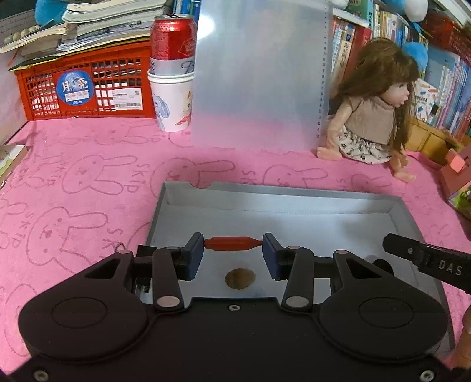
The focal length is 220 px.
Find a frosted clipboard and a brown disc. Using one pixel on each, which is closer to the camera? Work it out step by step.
Frosted clipboard: at (259, 73), depth: about 30.6 cm
Brown disc: at (240, 278), depth: about 16.9 cm
Depths: 16.9 < 30.6
Closer: brown disc
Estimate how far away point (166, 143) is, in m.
0.32
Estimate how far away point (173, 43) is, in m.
0.24
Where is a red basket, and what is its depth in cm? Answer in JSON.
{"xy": [82, 85], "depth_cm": 32.2}
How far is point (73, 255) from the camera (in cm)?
16.9
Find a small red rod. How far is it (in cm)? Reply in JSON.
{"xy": [232, 243], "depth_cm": 13.9}
